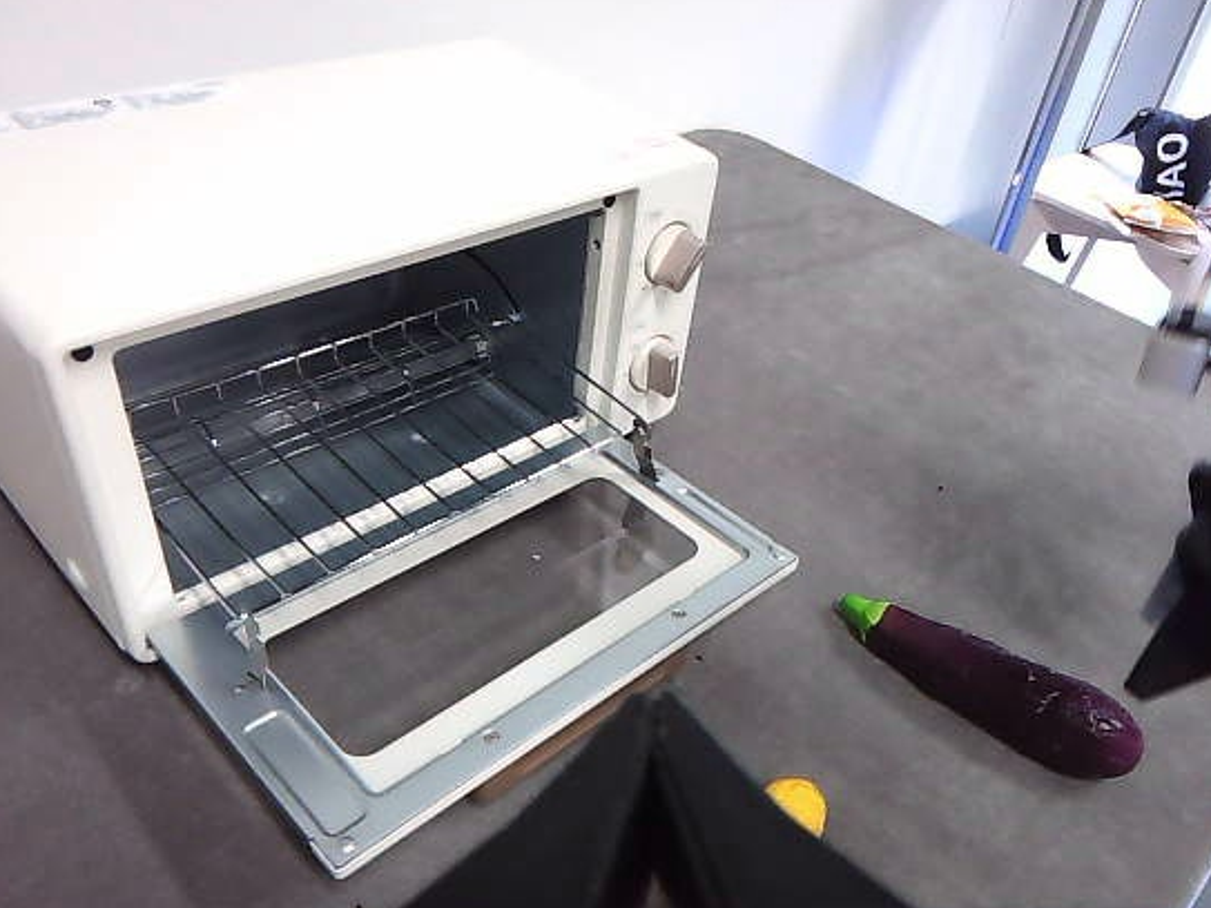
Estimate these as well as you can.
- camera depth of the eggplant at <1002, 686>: 53.0 centimeters
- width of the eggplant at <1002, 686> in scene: 4.3 centimeters
